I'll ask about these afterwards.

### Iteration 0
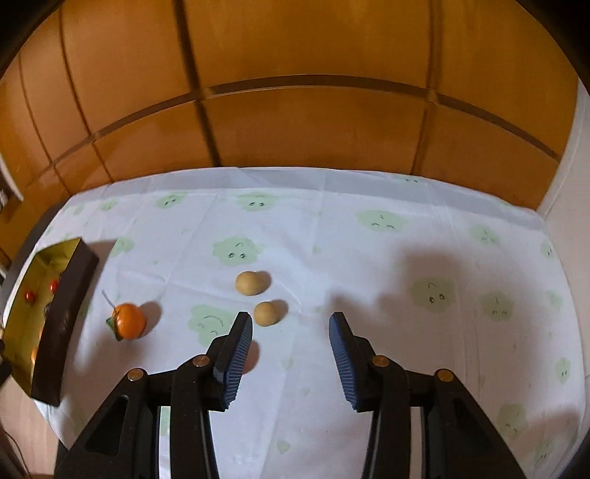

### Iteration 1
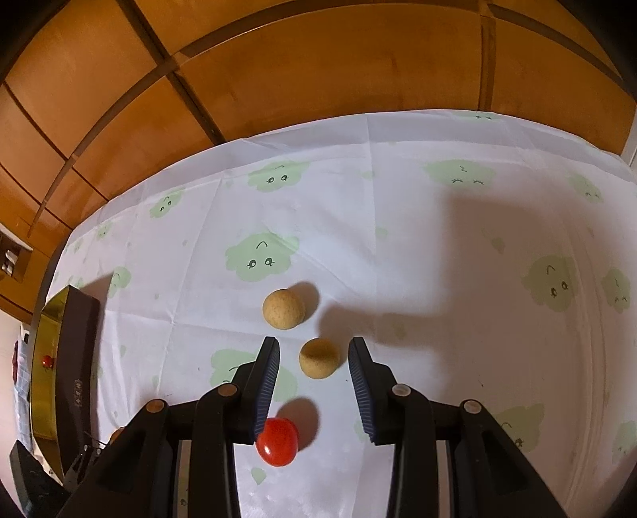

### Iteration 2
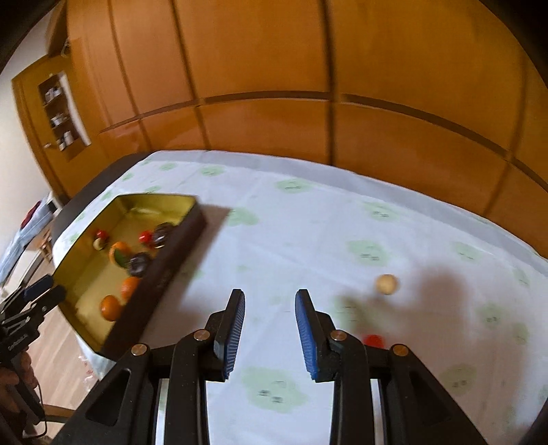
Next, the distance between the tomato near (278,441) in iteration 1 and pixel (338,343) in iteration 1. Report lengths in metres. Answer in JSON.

{"answer_m": 0.070}

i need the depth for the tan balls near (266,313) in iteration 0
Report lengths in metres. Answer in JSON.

{"answer_m": 0.205}

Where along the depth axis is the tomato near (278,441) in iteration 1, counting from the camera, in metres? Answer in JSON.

{"answer_m": 0.112}

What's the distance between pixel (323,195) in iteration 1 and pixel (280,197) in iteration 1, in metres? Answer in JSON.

{"answer_m": 0.041}

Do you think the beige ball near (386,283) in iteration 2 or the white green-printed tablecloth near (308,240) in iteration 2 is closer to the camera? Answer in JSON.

{"answer": "beige ball"}

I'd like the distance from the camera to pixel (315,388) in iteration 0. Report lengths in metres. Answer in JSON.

{"answer_m": 0.173}

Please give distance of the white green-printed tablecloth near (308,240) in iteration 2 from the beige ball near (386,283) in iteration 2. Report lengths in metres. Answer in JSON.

{"answer_m": 0.126}

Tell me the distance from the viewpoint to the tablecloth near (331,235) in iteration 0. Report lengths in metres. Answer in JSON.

{"answer_m": 0.276}

